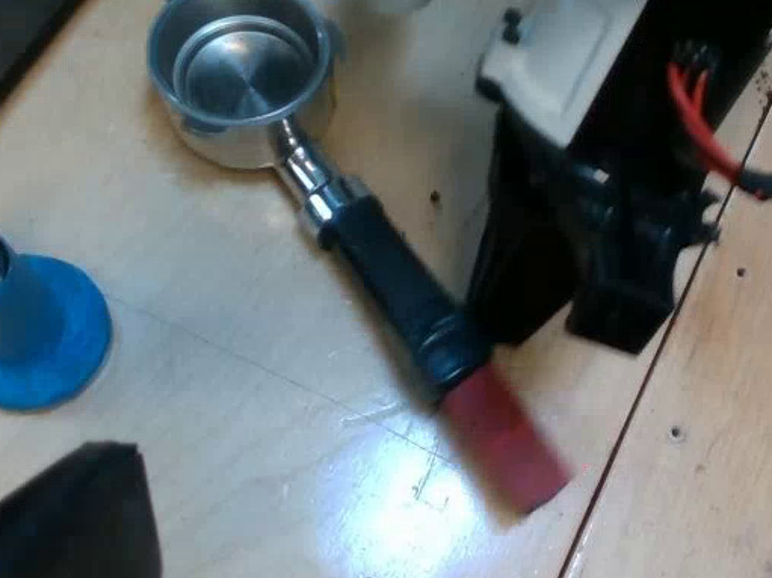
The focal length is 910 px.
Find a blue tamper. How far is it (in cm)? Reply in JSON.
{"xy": [30, 331], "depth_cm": 26.7}
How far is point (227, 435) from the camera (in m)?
0.302
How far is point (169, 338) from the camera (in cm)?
30.9
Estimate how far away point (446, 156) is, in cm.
34.9
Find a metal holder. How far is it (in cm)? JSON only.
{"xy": [242, 59], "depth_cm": 32.5}
